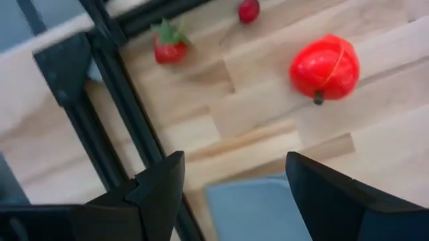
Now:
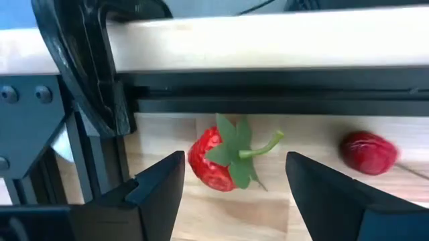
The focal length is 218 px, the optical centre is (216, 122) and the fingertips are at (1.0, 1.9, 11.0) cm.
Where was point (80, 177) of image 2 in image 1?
[108, 88]
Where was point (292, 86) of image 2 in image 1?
out of view
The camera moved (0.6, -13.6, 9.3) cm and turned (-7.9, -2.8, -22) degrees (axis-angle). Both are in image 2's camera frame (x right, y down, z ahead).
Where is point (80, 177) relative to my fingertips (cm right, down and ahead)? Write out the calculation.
Same point in image 1: (108, 88)
Lens distortion: small
Without the rotation = (108, 88) rotated by (7.9, 2.8, 22) degrees = (143, 21)
Parallax in y = 21 - 177 = -156 px
Pixels from centre = 21 - 122 = -101 px
Depth = (focal length * move down - pixels from centre * move ahead) / parallax = (218 * (-13.6) - (-101) * 9.3) / (-156) = (-2964.8 - (-939.3)) / (-156) = -2025.5 / (-156) = 13.0 cm
Right of the camera: about -8.3 cm
Down from the camera: about 3.3 cm
From the fingertips = (right, down, depth) - fingertips = (-8.3, 3.3, 13.0) - (1.0, 1.9, 11.0) = (-9.3, 1.4, 2.0) cm
Between the fingers? no
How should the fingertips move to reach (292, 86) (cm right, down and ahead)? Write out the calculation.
Same point in image 1: out of view, so can't triangulate
Depth: about 9.3 cm
Right of the camera = (x - centre x) * depth / focal length = (292 - 216) * 9.3 / 218 = 3.2 cm
Down from the camera = (y - centre y) * depth / focal length = (86 - 122) * 9.3 / 218 = -1.5 cm
From the fingertips = (right, down, depth) - fingertips = (3.2, -1.5, 9.3) - (1.0, 1.9, 11.0) = (2.2, -3.4, -1.7) cm
Between the fingers? no
